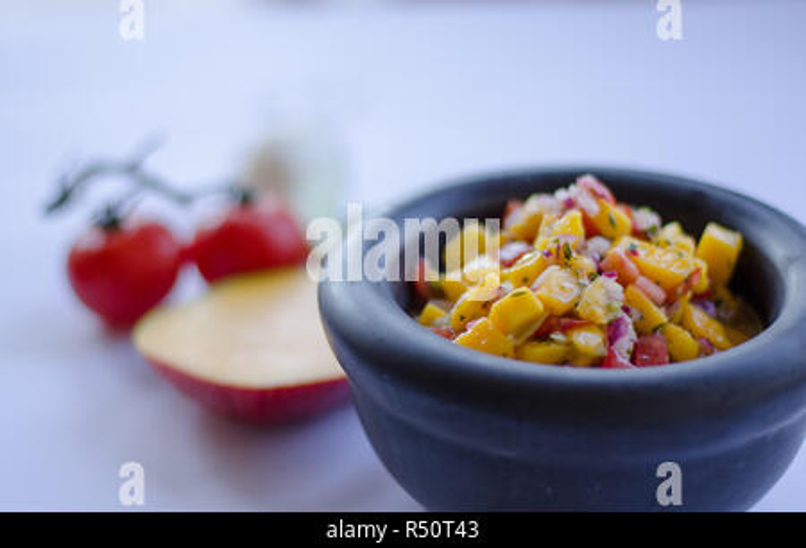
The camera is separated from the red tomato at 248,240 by 18.0 inches.
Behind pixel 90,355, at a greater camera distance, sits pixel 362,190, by 4.8 inches.
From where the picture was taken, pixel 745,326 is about 13.3 inches away.
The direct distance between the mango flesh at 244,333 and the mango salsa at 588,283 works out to 5.0 inches.
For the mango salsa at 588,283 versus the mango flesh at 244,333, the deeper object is the mango flesh.
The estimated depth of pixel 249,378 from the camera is 14.6 inches.
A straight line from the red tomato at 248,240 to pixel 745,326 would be 7.4 inches long.
